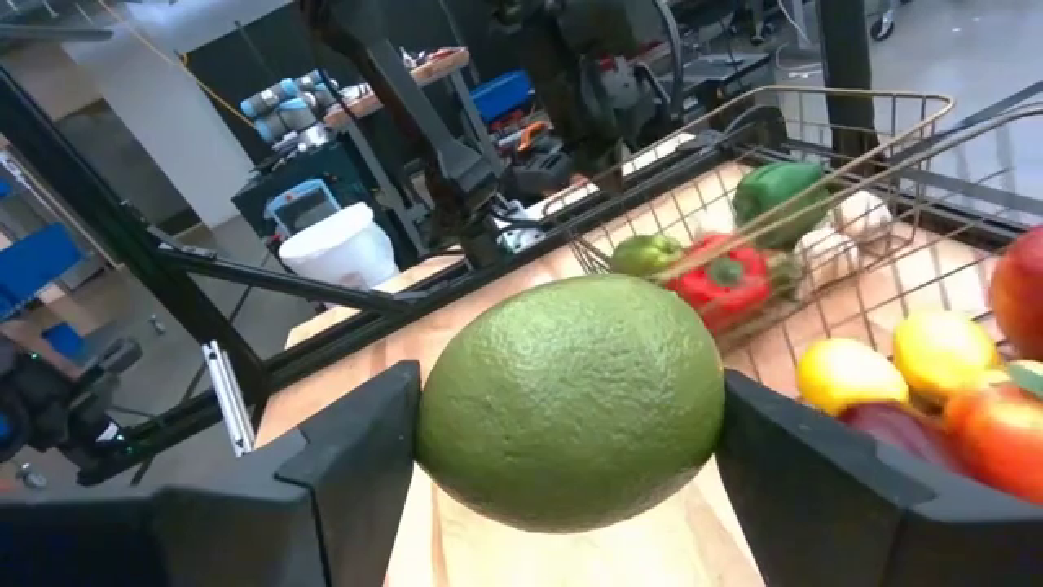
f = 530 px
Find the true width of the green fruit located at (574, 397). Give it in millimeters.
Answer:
Around 57 millimeters, I'd say.
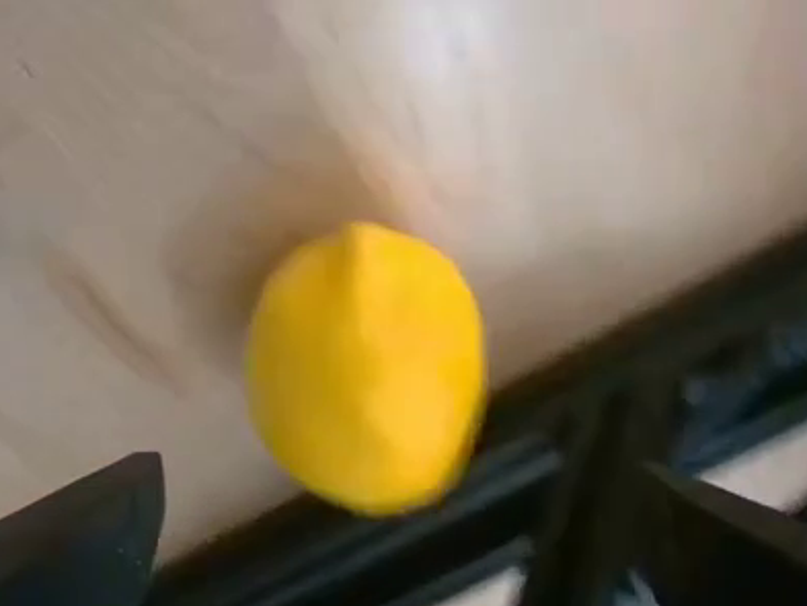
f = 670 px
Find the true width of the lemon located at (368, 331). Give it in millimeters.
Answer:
Around 51 millimeters, I'd say.
